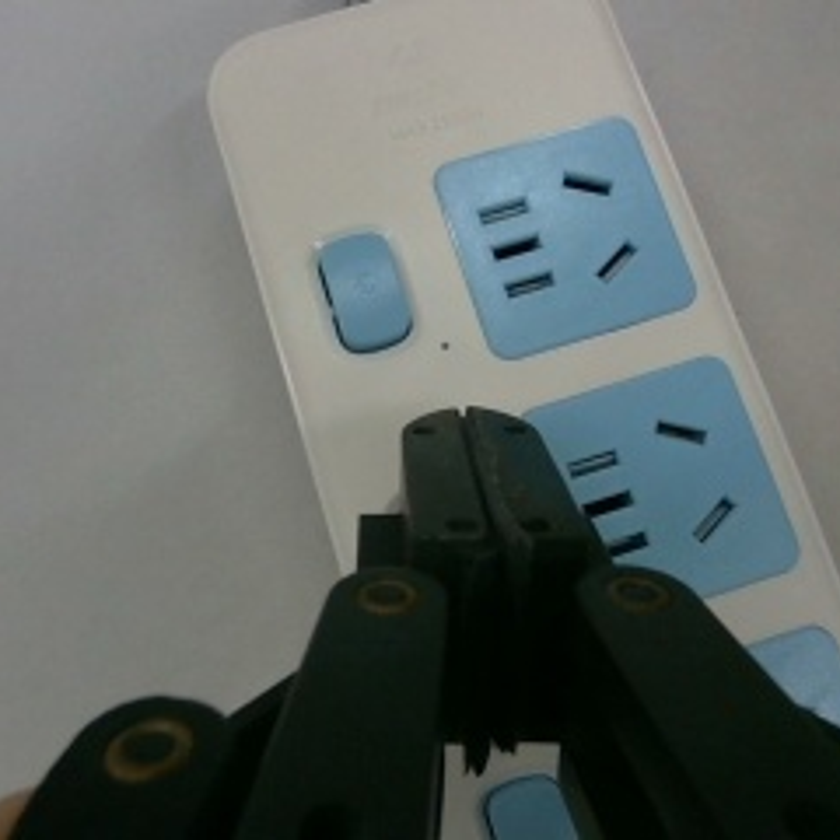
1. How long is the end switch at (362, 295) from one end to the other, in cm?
close to 1.9 centimetres
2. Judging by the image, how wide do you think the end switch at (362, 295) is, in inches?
0.5 inches
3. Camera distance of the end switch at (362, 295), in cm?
Close to 12.0 centimetres.
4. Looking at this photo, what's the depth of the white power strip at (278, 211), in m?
Estimated at 0.125 metres.
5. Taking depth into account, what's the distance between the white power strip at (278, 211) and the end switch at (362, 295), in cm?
I'd say 2.1 centimetres.
